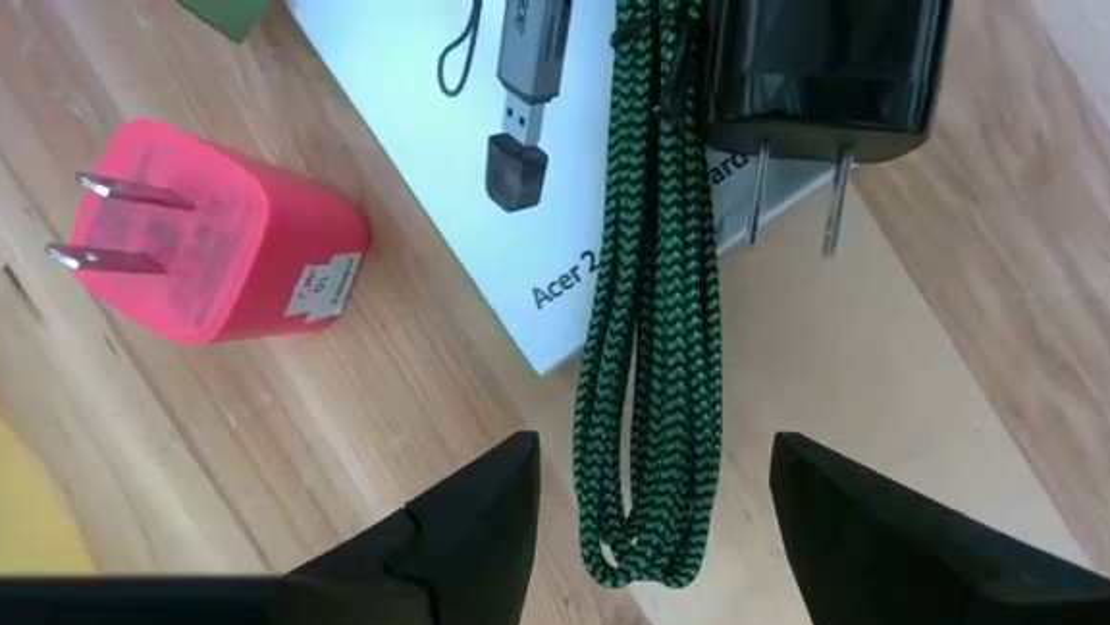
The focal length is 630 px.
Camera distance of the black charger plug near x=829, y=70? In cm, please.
The depth is 8.4 cm.

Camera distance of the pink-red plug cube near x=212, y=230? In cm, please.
The depth is 10.7 cm.

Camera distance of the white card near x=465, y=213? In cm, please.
The depth is 12.3 cm.

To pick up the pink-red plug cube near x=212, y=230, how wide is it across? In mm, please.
I'd estimate 35 mm.

